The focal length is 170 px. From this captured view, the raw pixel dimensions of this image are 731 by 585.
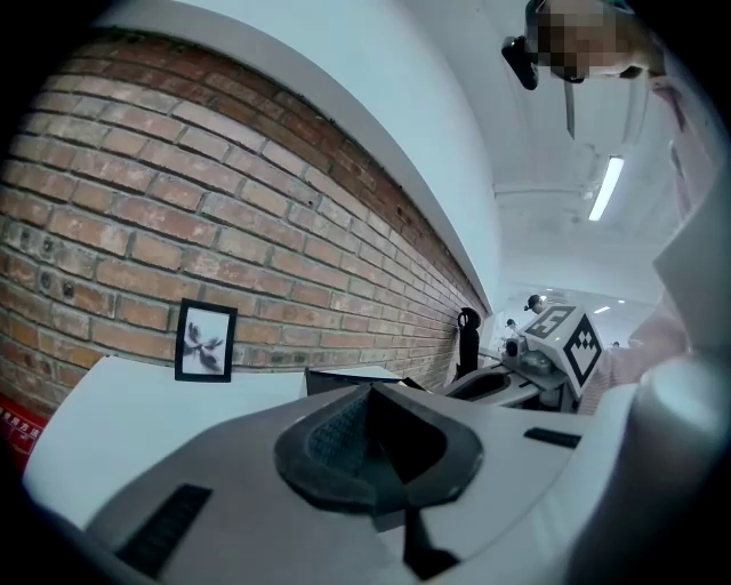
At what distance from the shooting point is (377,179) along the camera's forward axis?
21.43 inches

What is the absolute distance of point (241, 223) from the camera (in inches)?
11.69

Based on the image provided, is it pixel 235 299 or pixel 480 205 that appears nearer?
pixel 235 299

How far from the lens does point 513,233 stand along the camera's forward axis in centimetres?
279.3

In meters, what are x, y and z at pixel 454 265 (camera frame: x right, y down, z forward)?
(0.630, -0.208, 1.168)

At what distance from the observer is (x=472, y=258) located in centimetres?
103.6

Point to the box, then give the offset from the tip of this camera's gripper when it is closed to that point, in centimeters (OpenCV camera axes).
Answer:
(343,379), offset (-5.5, 11.3, 20.3)

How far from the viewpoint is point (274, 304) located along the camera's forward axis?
14.65 inches

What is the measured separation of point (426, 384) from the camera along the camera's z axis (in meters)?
1.115

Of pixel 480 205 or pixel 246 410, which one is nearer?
pixel 246 410

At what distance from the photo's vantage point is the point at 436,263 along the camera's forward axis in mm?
954

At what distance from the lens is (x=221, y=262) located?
0.280 m

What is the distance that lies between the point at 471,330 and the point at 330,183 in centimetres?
126.9

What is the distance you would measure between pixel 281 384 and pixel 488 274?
79.56 inches

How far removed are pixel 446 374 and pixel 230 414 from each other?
1.649 metres

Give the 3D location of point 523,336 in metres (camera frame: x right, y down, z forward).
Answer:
(0.178, 0.048, 0.153)

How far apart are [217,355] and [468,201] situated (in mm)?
1308

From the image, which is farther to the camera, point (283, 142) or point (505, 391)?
point (283, 142)
